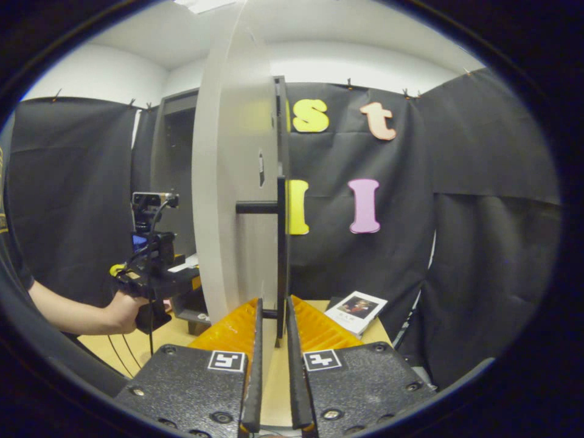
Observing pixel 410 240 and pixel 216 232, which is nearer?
pixel 216 232

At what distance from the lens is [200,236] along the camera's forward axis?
0.132 m

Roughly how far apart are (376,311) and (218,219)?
2.191ft

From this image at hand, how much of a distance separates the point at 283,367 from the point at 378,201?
902mm

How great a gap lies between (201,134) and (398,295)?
1.164m

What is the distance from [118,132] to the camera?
2.497 feet

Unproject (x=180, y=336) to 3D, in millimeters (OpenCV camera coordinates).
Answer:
(-407, 510, 524)

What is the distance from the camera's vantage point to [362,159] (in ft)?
3.080

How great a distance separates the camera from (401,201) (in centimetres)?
89.9

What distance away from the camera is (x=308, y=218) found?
926 mm

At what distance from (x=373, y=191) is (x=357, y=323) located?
0.692m

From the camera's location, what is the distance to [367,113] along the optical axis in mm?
932

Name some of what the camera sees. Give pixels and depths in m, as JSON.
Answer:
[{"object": "pale wooden table", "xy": [171, 337], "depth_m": 0.502}, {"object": "booklet", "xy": [356, 311], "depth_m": 0.576}]

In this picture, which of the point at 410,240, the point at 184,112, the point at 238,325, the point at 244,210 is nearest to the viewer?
the point at 238,325

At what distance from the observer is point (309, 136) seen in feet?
3.146

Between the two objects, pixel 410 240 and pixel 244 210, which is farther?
pixel 410 240

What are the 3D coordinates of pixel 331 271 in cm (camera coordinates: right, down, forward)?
(19.9, 28.5, 90.9)

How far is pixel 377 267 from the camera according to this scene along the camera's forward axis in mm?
899
